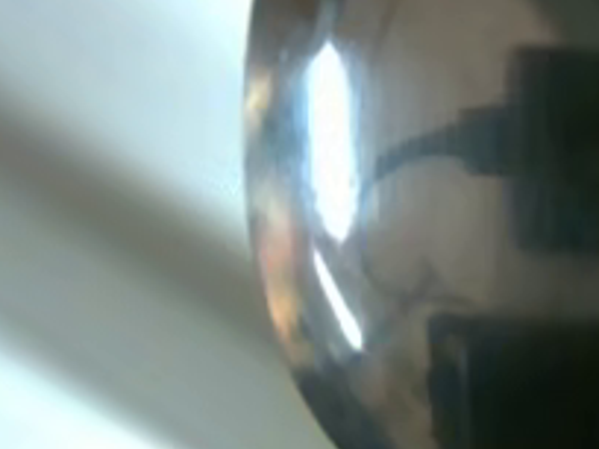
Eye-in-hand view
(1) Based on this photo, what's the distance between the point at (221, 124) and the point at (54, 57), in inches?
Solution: Looks like 2 in.
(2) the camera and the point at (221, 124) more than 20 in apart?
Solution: no
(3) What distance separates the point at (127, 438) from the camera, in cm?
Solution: Estimated at 26 cm.
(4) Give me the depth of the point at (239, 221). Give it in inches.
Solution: I'd say 10 in.
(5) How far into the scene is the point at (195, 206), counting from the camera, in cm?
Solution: Maybe 25 cm.
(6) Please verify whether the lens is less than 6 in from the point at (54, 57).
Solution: no
